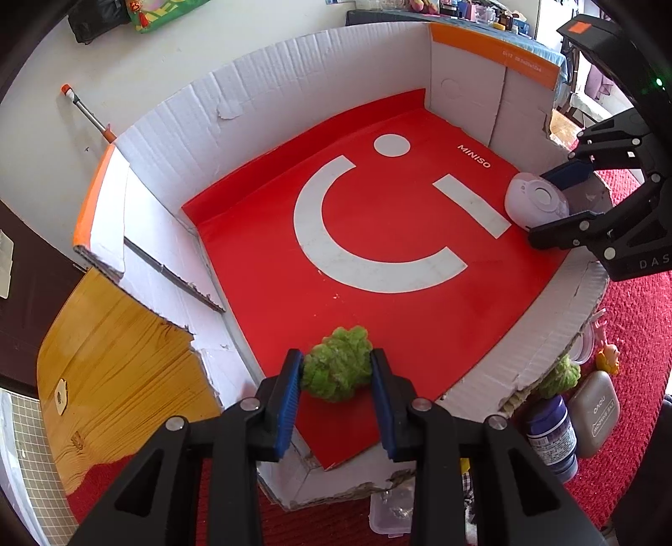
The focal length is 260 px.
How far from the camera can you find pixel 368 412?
125 millimetres

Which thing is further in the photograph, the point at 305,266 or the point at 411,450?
the point at 305,266

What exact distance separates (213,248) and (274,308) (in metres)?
0.080

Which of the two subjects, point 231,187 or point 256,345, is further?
point 231,187

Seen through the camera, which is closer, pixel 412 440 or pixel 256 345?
pixel 412 440

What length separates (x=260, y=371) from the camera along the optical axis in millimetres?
150

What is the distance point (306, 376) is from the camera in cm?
11.3

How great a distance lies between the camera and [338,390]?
115 millimetres

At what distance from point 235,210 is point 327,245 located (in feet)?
0.300

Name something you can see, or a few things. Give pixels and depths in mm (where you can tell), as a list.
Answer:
- red rug (630, 336)
- wooden board (118, 370)
- open cardboard box (294, 97)
- purple bottle (550, 437)
- fuzzy green ball (338, 370): 113 mm
- grey case (599, 414)

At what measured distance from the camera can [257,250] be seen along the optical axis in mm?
178

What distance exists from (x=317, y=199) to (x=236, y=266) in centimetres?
7.8

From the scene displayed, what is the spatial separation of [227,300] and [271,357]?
0.178 ft

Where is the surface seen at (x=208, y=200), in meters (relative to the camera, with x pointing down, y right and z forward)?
(-0.074, -0.104, 0.186)

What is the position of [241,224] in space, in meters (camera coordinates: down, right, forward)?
(-0.051, -0.072, 0.189)

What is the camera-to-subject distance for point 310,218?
0.178m

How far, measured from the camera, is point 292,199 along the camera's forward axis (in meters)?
0.188

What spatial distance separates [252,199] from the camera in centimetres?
19.7
